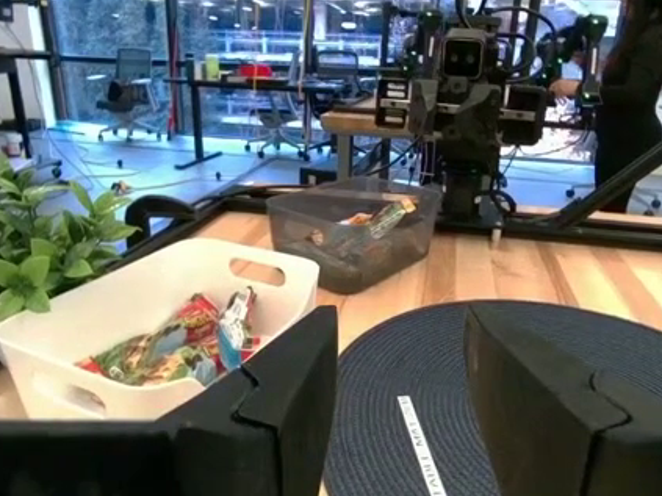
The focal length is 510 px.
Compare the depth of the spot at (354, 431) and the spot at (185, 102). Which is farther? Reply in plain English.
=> The spot at (185, 102) is deeper.
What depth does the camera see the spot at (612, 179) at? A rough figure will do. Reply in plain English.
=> Roughly 0.7 m from the viewpoint.
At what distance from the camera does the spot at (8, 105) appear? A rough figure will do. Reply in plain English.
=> 4.0 m, roughly.
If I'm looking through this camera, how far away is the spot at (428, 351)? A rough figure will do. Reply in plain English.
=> 0.4 m, roughly.
